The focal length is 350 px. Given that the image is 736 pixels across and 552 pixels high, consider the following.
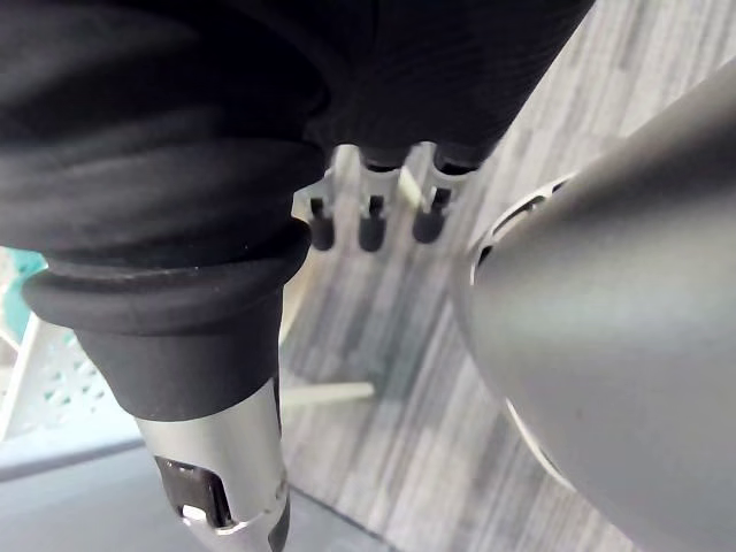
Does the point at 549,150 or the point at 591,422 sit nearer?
the point at 591,422

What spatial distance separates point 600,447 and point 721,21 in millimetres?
769

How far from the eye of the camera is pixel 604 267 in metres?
0.093

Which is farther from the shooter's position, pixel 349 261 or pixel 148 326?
pixel 349 261

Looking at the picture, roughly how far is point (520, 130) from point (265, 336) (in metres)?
0.682

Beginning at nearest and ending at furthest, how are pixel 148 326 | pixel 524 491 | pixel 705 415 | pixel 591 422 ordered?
pixel 148 326 → pixel 705 415 → pixel 591 422 → pixel 524 491

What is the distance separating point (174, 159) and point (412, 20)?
3.6 cm

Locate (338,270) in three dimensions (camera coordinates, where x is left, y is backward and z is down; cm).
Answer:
(4.2, -72.0, -3.9)

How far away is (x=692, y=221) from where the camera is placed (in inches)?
2.92

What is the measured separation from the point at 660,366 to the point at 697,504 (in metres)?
0.034

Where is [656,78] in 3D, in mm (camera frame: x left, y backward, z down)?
(-460, -529, -326)

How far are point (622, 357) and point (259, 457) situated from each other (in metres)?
0.090

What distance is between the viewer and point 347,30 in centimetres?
4.3

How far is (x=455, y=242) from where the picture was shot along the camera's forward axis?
632 millimetres

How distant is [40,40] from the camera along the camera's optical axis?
3.1 cm

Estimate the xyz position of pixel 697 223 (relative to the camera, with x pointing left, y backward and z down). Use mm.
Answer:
(-72, -73, -14)

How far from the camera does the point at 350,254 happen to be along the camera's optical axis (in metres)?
0.712

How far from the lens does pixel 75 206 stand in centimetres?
4.0

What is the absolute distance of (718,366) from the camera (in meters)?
0.067

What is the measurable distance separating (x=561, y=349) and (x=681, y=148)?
0.059 m

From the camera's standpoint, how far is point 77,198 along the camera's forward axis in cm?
3.9

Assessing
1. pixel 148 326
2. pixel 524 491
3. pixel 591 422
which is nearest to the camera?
pixel 148 326

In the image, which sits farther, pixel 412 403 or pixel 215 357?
pixel 412 403
